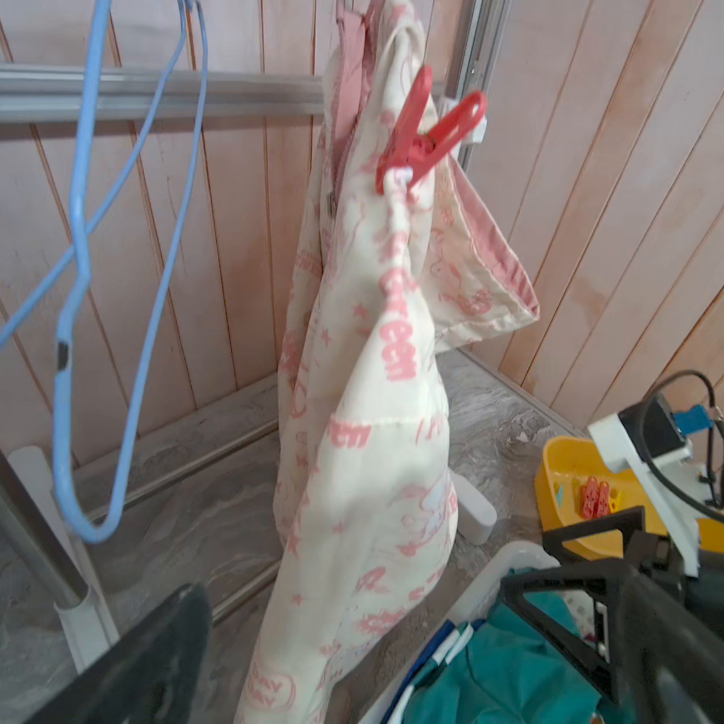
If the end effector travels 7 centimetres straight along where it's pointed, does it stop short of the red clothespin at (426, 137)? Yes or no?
Yes
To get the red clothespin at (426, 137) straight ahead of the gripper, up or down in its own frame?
Up
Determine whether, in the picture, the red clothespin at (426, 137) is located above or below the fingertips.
Above
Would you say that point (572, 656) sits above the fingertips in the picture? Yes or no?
No
